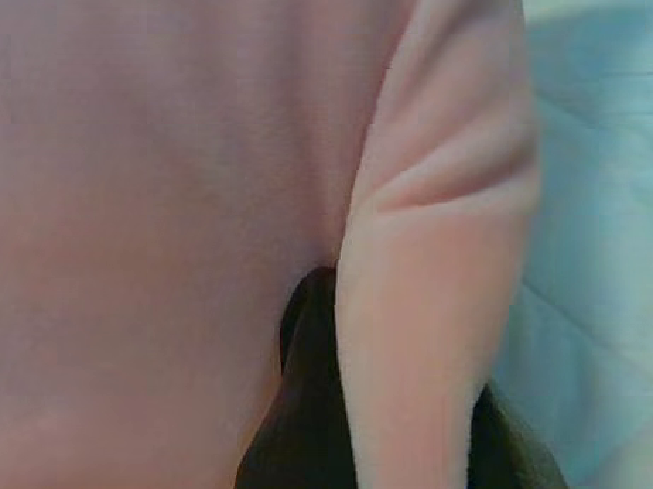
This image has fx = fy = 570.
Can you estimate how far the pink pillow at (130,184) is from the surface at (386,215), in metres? 0.041 m.
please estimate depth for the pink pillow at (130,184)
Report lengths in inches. 3.6 in.
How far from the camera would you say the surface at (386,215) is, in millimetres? 78 mm.
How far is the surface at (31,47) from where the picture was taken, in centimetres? 8.6 cm.
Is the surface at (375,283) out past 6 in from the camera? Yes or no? No.
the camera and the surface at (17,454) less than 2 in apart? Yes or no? No.
